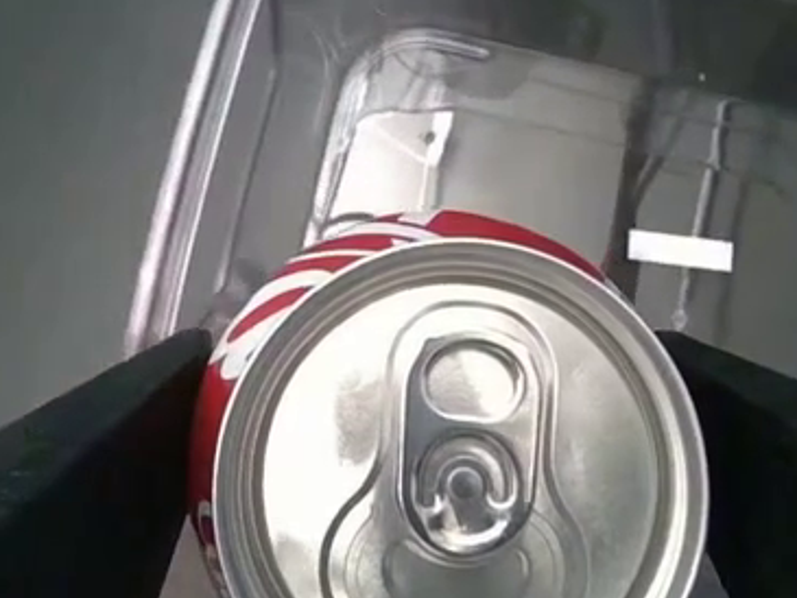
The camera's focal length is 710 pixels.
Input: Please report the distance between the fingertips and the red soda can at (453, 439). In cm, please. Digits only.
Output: 3.2
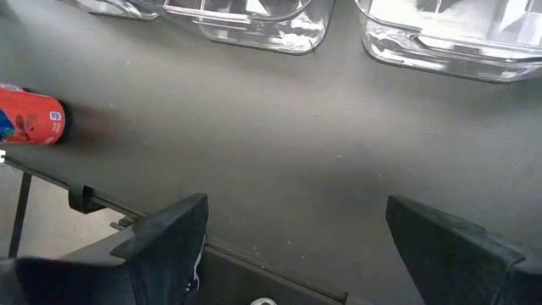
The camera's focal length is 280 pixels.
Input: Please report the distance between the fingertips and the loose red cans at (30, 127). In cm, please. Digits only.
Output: 37.3
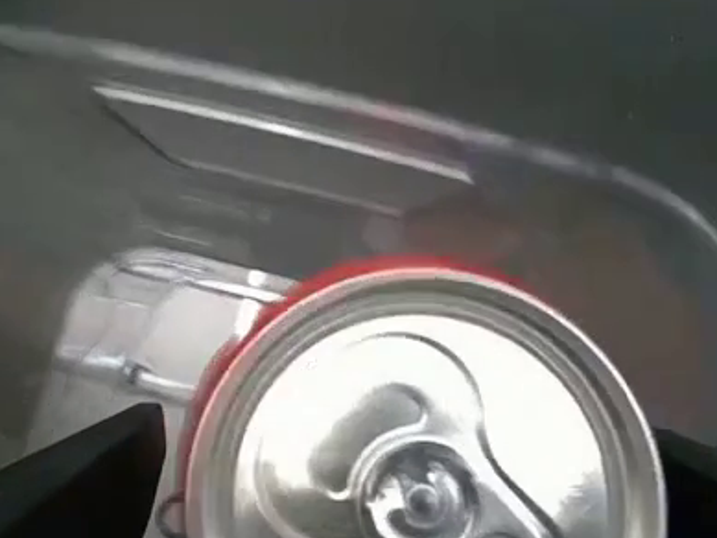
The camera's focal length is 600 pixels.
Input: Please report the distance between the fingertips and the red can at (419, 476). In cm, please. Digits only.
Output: 3.4
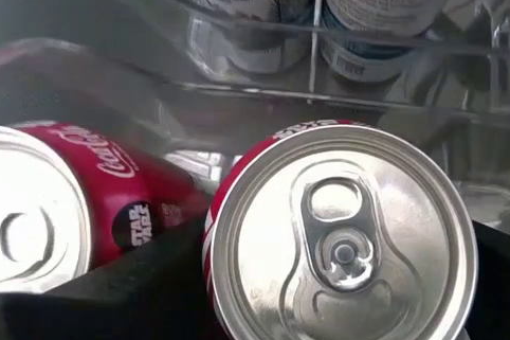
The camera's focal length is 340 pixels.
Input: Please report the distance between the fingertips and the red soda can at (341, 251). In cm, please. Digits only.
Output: 3.4
